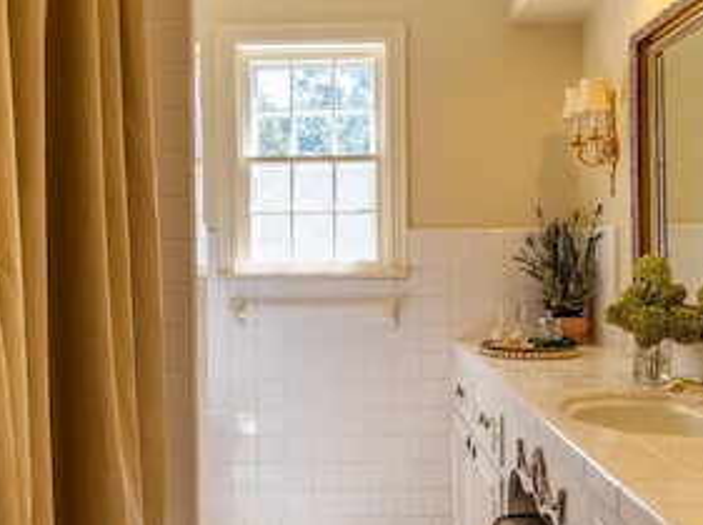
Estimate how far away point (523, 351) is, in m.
2.561
